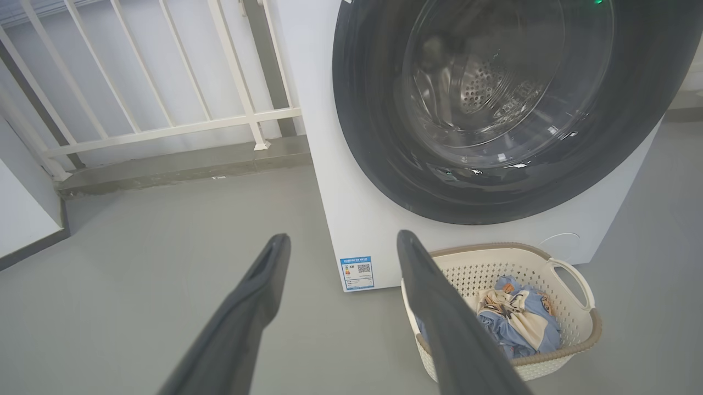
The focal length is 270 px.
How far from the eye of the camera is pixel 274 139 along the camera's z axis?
121.8 cm

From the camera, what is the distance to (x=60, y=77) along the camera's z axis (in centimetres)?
96.5

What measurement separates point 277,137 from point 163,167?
1.682 feet

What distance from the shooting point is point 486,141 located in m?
0.48

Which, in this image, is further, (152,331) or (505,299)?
(152,331)

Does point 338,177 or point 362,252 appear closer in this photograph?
point 338,177

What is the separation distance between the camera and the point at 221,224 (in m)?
0.93

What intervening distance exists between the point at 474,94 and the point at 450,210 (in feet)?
0.65

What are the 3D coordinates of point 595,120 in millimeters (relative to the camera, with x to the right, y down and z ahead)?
(372, -106, 396)

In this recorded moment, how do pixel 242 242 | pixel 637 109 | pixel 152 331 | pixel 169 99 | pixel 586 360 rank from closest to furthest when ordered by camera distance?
pixel 637 109, pixel 586 360, pixel 152 331, pixel 242 242, pixel 169 99

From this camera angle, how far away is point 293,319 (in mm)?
610

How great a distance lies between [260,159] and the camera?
3.724 ft

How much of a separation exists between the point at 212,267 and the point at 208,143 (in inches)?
28.12

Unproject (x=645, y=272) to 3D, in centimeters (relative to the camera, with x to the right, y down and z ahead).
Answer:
(67.5, 18.6, 58.3)

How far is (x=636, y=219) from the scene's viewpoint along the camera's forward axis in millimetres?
719

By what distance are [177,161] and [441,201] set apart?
1.21 m

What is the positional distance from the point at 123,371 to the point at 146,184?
34.19 inches

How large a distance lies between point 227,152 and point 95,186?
1.931 feet

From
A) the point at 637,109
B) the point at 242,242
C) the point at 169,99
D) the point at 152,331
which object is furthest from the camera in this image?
the point at 169,99

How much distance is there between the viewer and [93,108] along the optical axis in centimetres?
104.8

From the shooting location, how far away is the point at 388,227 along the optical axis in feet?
1.71

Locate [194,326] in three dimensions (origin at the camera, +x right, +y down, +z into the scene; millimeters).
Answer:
(-356, 313, 617)

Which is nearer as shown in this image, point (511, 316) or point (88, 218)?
point (511, 316)
